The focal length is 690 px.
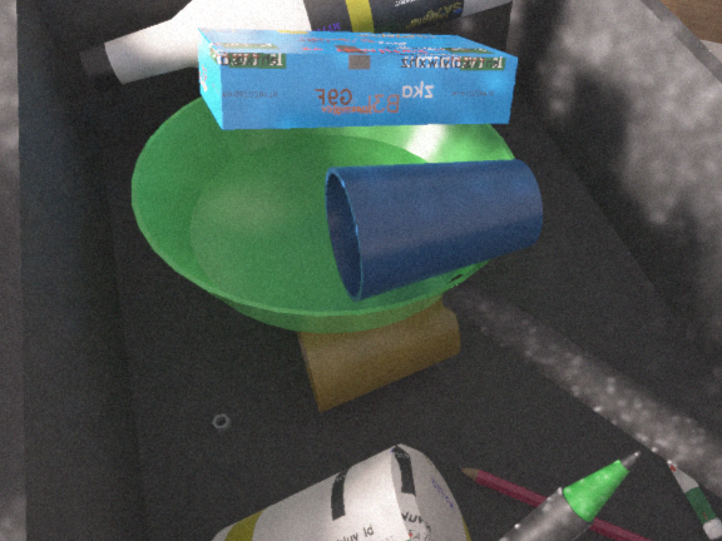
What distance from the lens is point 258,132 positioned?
513mm

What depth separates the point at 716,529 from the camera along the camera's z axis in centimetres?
38.0

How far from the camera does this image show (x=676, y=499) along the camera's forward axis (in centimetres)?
40.2

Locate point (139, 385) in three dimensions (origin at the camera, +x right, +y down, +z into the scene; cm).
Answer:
(-14.6, 7.6, 46.8)

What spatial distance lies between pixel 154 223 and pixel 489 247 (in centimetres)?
19.7

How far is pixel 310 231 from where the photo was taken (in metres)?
0.46

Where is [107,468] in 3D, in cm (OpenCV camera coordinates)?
(-13.0, 10.2, 36.1)

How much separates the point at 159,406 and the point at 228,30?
0.794ft

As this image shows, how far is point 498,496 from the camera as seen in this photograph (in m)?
0.41

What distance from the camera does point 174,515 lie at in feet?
1.35

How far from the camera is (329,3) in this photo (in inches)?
18.22

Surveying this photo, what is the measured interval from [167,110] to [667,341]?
17.38 inches

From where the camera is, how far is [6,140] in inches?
14.51

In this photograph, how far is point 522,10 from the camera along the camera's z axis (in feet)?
1.96

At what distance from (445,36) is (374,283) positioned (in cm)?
22.4

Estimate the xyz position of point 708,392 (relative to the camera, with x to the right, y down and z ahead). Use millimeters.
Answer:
(234, 82, 444)
